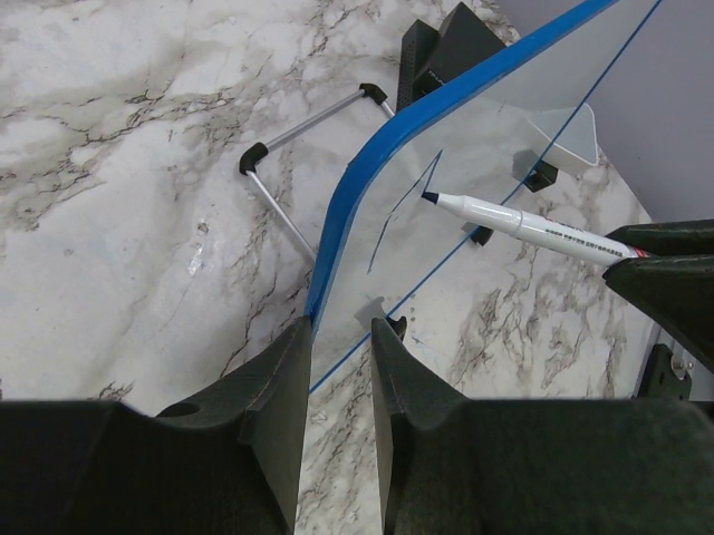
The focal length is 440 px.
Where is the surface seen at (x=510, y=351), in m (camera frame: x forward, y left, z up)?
(0.393, -0.135, -0.071)

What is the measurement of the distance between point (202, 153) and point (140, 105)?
0.154ft

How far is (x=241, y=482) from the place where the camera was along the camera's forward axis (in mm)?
63

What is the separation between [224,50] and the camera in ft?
1.043

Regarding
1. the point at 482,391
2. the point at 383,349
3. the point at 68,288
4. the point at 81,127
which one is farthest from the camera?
the point at 482,391

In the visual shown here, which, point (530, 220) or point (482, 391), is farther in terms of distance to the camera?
point (482, 391)

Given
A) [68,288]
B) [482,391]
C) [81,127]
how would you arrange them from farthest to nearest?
1. [482,391]
2. [81,127]
3. [68,288]

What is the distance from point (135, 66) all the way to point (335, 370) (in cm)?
24.1

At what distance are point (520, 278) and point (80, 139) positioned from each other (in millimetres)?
370

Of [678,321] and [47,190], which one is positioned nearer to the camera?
[678,321]

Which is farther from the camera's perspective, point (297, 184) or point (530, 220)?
point (297, 184)

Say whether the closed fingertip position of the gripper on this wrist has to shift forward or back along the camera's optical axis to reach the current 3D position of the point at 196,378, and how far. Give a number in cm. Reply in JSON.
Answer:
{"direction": "forward", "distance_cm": 10.9}

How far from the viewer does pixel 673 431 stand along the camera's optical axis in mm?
33

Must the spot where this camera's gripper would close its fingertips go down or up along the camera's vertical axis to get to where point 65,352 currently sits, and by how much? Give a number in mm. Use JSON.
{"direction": "down", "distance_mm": 23}

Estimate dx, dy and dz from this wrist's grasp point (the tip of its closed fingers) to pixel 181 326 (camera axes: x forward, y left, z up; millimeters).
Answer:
(111, 100, -13)

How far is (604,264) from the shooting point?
0.511 ft

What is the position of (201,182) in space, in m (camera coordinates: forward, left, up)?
(0.287, 0.105, 0.060)

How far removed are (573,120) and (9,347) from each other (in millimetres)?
454

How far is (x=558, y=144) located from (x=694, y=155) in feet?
0.932

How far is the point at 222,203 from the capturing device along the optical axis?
0.953 ft

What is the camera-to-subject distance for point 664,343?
0.510m

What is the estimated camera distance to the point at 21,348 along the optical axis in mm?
220

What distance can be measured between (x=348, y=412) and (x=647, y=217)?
511 millimetres

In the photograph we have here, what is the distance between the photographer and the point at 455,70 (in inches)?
14.45

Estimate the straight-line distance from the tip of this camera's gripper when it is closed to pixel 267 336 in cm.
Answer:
14.8

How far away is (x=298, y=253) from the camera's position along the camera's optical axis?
1.018 feet

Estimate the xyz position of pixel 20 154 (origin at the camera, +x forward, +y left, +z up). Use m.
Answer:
(0.239, 0.188, 0.066)
